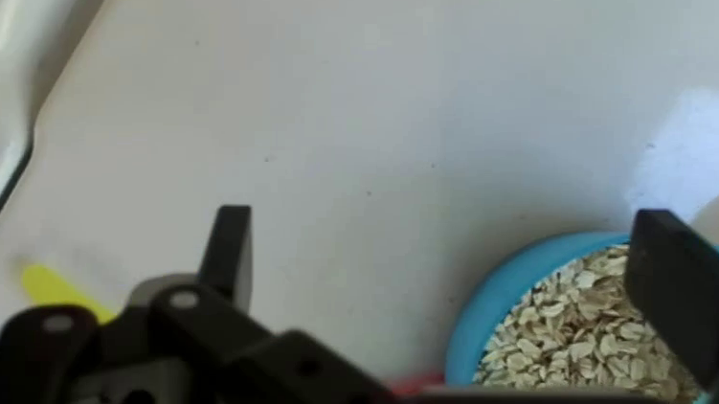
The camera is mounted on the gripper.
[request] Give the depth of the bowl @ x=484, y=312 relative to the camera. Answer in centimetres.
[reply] ~23.2cm
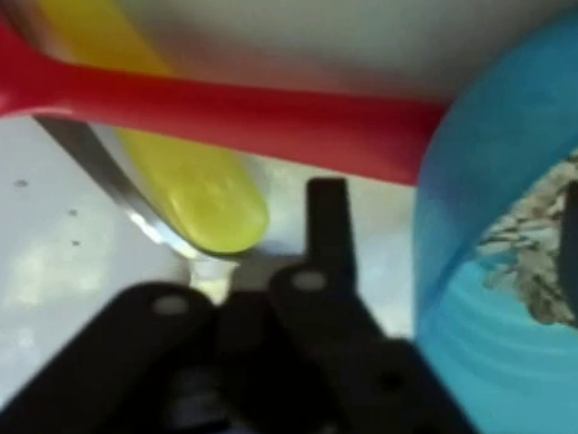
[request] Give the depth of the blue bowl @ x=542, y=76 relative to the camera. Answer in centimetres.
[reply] ~15.3cm
